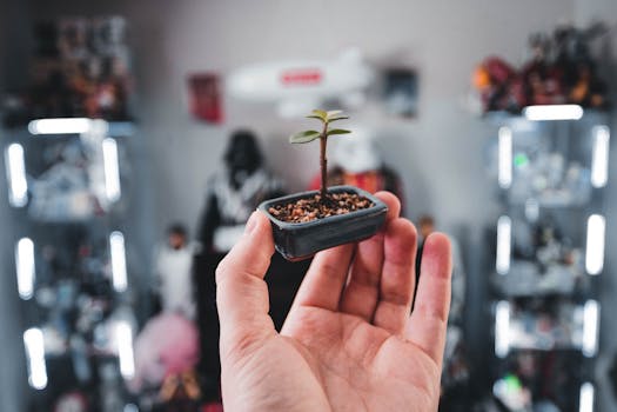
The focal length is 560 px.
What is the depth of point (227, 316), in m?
0.270
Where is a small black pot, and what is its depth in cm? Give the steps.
Location: (326, 226)
Opposite edges: (274, 236), (387, 212)
Apparent size = sqrt((387 - 274)**2 + (236 - 212)**2) = 116 px
True size ~ 5.6 cm
Distance from the camera = focal length * true size / apparent size = 560 * 5.6 / 116 = 27.0 cm
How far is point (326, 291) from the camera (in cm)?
31.3
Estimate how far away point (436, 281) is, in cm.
30.4
